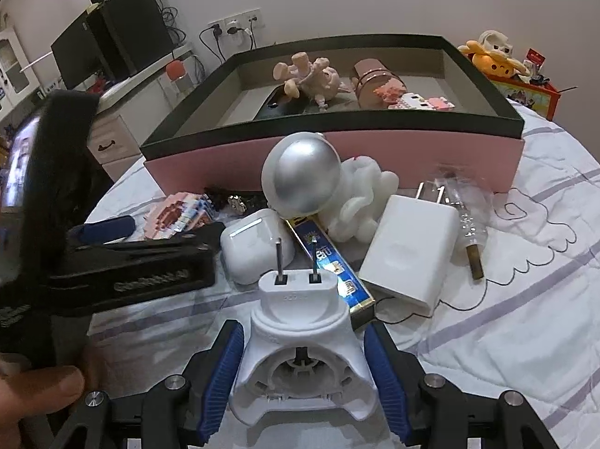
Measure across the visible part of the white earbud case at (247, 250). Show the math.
Actual span: about 4.2 cm
Edge pixels: (224, 262), (288, 230)
Span in the image = sqrt((288 - 224)^2 + (262 - 230)^2) = 72 px
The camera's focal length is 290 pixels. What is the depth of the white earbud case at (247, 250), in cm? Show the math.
Depth = focal length * actual span / span in the image = 290 * 4.2 / 72 = 16.9 cm
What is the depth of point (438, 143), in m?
0.15
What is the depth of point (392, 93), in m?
0.21
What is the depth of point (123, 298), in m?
0.10
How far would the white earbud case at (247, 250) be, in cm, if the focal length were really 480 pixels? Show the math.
Depth = focal length * actual span / span in the image = 480 * 4.2 / 72 = 28.0 cm
